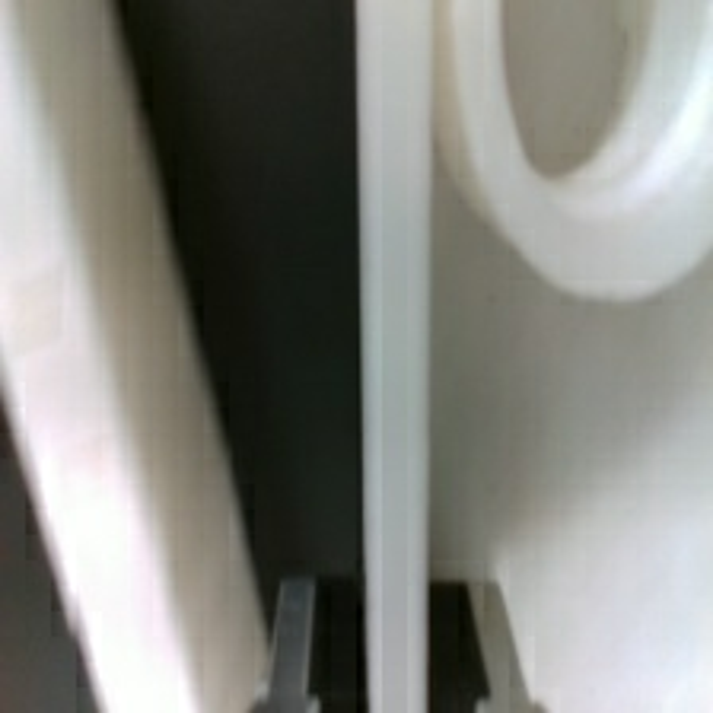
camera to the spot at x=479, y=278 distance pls 7.8cm
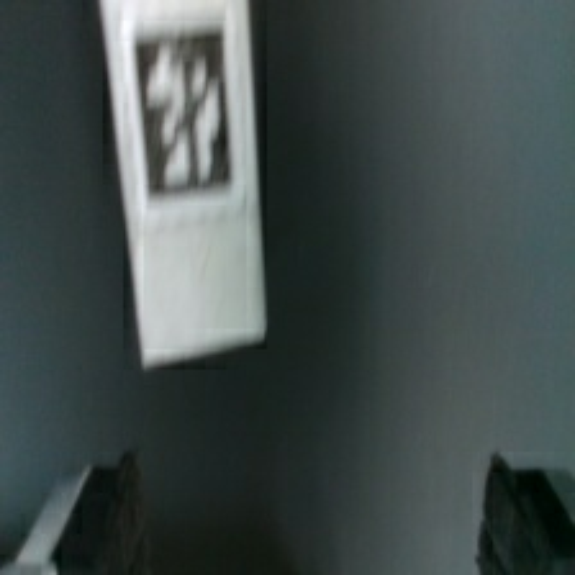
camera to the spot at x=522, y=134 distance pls 13.1cm
